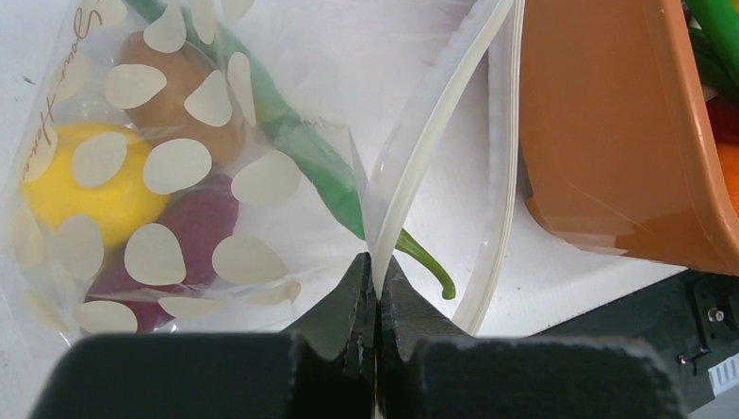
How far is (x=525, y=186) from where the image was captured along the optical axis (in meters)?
0.33

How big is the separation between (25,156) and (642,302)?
49.0cm

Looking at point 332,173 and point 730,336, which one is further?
point 730,336

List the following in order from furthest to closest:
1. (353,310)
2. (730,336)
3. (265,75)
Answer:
1. (730,336)
2. (265,75)
3. (353,310)

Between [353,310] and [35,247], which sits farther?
[35,247]

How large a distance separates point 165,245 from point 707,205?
29.0 centimetres

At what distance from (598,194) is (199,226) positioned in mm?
248

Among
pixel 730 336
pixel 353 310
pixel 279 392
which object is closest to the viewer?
pixel 279 392

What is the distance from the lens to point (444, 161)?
32.4 centimetres

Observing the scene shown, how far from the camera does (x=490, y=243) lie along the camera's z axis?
32.7 cm

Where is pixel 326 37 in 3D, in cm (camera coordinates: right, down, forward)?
(-3.3, -13.1, 31.3)

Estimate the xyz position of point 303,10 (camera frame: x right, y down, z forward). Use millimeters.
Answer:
(-49, -148, 307)

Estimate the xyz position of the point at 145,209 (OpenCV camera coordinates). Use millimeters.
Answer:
(-139, 0, 256)

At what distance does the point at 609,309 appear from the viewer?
356mm

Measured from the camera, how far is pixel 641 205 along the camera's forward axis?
21.5 centimetres

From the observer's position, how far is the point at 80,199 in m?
0.25

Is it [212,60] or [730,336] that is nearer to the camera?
[212,60]

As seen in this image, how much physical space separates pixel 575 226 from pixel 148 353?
0.29 metres

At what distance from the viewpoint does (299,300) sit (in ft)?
0.95

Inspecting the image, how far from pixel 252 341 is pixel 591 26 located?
0.802ft

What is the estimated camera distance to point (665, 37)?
0.17m

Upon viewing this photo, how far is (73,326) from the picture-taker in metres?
0.26

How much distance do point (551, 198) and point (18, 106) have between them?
0.36 m
